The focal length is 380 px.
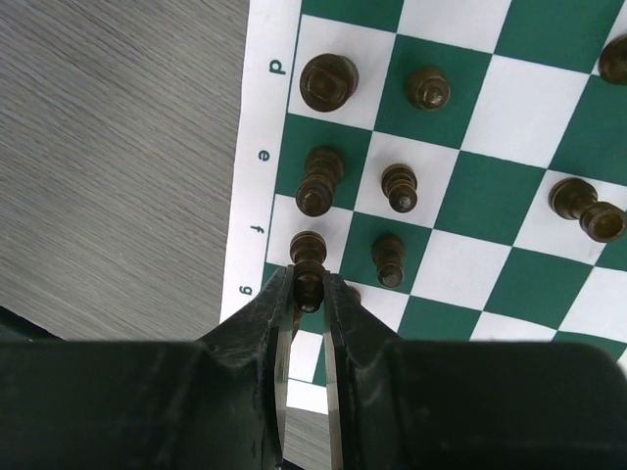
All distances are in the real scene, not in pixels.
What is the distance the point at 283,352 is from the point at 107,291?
0.157 metres

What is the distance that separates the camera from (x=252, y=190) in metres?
0.177

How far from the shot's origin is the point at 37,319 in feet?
0.758

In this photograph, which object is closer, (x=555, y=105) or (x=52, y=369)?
(x=52, y=369)

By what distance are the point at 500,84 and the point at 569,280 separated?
0.097 m

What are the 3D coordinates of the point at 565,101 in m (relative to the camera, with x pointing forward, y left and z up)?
(0.145, -0.096, 0.051)

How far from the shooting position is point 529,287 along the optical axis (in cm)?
18.0

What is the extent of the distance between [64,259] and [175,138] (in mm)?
102

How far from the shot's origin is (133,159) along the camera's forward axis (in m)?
0.179

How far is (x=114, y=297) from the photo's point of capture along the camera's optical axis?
8.51 inches

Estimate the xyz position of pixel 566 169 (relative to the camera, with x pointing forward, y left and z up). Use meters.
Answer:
(0.156, -0.103, 0.026)

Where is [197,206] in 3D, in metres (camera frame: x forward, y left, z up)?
(0.185, 0.057, 0.014)

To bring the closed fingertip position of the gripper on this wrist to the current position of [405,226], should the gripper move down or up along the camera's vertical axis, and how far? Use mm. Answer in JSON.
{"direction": "up", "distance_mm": 22}

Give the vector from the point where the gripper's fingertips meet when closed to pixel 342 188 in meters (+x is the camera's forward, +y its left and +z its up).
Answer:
(0.022, -0.015, 0.038)

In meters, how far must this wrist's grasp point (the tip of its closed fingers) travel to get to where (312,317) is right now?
0.060

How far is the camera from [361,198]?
17.2cm

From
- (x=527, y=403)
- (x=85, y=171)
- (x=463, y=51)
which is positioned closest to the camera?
(x=527, y=403)

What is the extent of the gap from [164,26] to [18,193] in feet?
0.388

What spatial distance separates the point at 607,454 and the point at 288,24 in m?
0.156

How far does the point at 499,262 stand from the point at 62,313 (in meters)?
0.244

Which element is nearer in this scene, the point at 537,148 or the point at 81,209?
the point at 537,148

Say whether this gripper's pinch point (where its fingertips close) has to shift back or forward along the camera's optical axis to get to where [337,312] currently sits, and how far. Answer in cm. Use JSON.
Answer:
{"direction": "back", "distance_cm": 4.9}

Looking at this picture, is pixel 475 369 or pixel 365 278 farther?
pixel 365 278

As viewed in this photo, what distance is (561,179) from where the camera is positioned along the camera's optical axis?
0.158m

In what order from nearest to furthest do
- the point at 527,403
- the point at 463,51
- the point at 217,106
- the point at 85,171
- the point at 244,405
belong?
1. the point at 527,403
2. the point at 244,405
3. the point at 463,51
4. the point at 217,106
5. the point at 85,171

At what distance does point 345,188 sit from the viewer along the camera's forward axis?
17.1 cm

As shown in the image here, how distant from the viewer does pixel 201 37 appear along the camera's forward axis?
153mm
